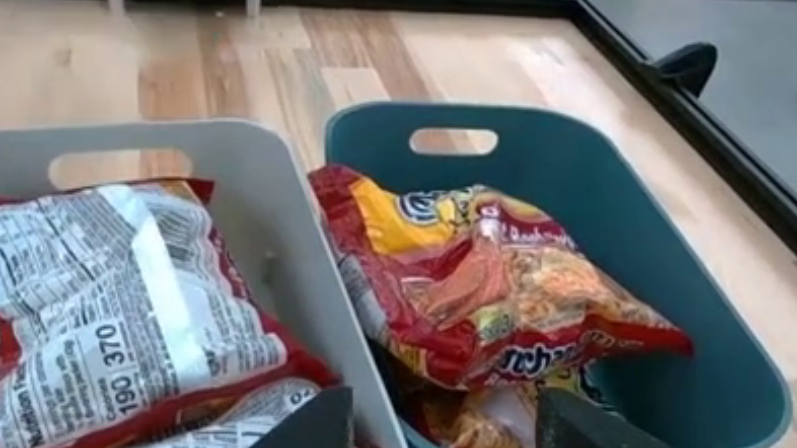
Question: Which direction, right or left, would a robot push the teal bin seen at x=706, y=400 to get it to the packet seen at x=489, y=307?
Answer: left

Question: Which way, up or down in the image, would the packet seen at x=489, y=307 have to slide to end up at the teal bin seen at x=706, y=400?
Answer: down

